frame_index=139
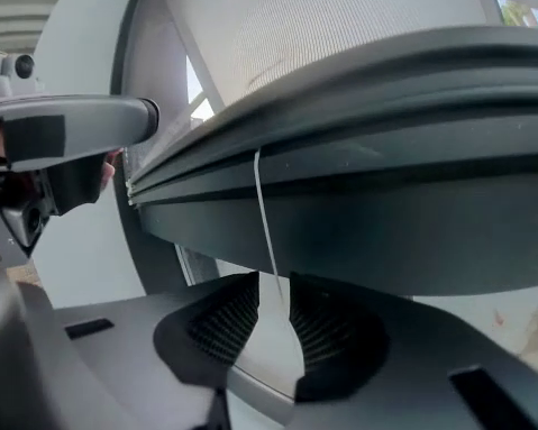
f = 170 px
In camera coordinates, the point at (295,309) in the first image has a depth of 10.1 centimetres.
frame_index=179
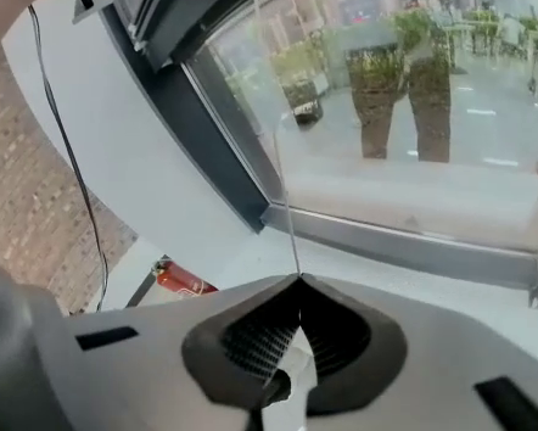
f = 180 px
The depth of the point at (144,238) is 47.3 centimetres.
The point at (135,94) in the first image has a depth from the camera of 29.6 centimetres.
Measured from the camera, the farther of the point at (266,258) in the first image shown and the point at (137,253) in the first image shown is the point at (137,253) in the first image shown.
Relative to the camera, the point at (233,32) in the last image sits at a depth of 26.5 centimetres.
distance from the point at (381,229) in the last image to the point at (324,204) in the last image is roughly 19.0 centimetres
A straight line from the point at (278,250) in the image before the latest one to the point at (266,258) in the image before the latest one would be 1.6 centimetres long.
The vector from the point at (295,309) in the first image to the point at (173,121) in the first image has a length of 52.3 centimetres.
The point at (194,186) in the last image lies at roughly 54.3 centimetres from the camera.
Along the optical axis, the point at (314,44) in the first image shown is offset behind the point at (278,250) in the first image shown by 14.8 centimetres.
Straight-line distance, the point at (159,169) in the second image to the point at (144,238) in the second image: 18.6 centimetres.
